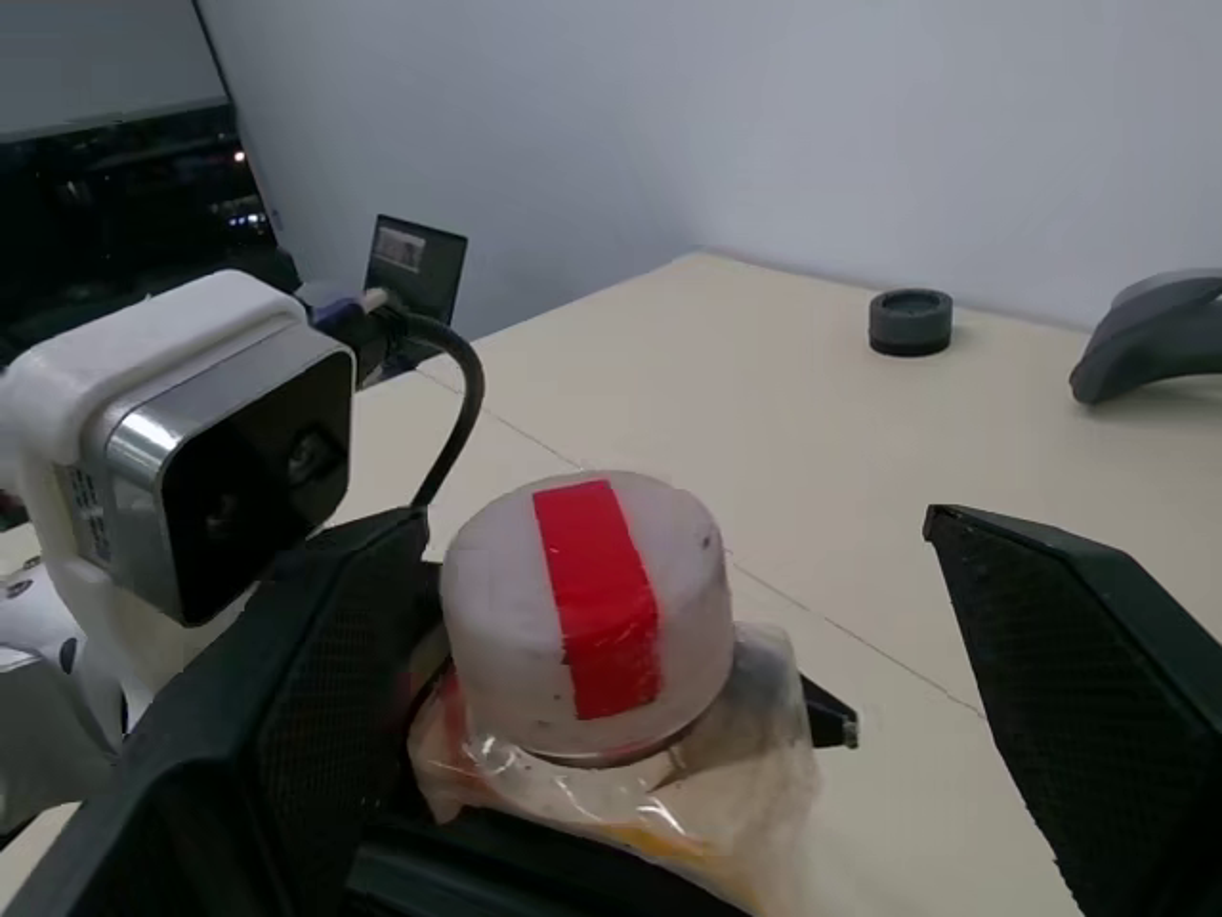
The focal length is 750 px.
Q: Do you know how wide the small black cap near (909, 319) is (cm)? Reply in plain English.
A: 6.3 cm wide.
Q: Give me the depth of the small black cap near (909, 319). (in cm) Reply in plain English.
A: That's 59.5 cm.
